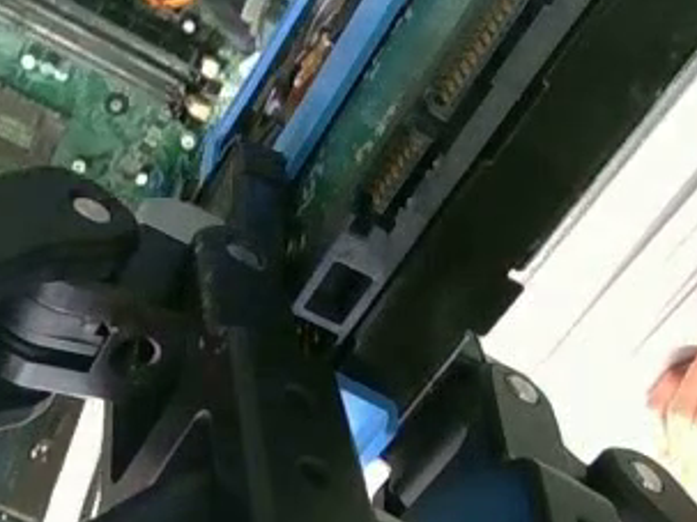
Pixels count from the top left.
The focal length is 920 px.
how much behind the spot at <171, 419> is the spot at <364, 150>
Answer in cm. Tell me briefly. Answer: 3 centimeters, approximately.
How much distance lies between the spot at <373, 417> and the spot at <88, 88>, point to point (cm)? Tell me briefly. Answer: Close to 34 centimeters.
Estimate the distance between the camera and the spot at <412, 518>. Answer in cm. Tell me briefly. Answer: Looks like 12 centimeters.
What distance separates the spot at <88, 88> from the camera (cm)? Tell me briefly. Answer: Approximately 43 centimeters.
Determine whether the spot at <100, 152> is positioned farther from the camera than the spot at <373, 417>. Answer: yes
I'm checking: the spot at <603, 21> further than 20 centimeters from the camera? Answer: no
